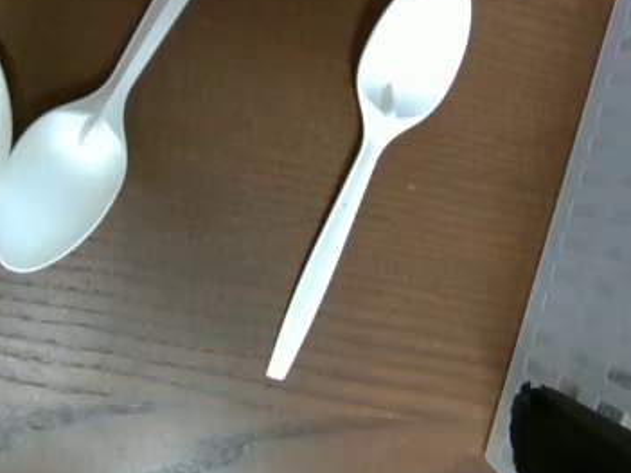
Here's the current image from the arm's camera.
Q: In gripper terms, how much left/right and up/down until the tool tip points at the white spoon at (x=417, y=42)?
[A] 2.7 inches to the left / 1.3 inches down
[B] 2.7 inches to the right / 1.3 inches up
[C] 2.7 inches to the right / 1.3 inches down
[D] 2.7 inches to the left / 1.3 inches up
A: [B] 2.7 inches to the right / 1.3 inches up
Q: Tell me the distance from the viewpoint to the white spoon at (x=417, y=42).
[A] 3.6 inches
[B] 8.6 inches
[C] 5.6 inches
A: [B] 8.6 inches
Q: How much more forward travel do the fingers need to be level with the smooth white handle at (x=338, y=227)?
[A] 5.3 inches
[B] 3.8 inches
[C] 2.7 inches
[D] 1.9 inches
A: [A] 5.3 inches
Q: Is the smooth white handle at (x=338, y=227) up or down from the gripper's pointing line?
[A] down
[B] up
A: [A] down
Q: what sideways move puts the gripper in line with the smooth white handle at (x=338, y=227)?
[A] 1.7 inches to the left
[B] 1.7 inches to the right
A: [B] 1.7 inches to the right
